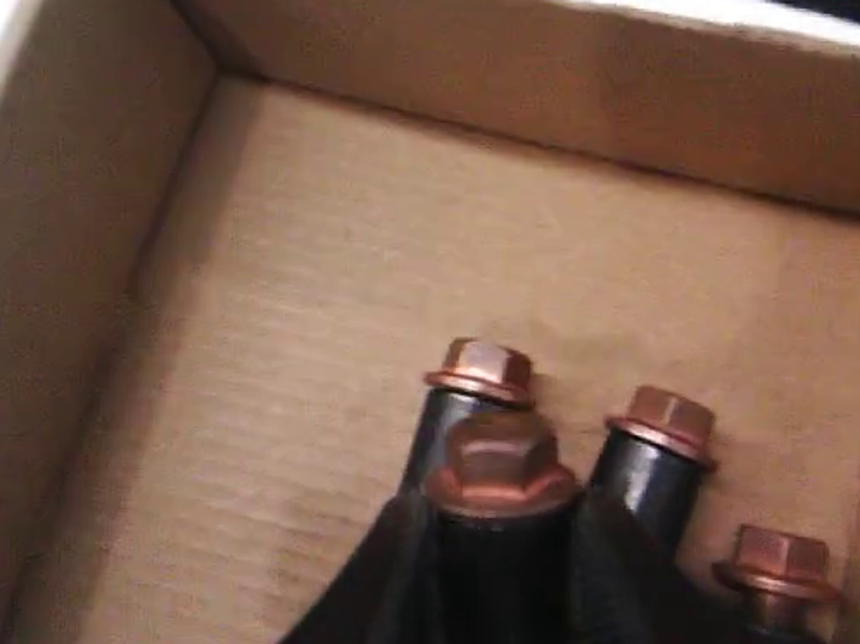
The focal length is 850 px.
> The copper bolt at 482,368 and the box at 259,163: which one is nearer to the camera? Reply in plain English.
Between the copper bolt at 482,368 and the box at 259,163, the lens is nearest to the copper bolt.
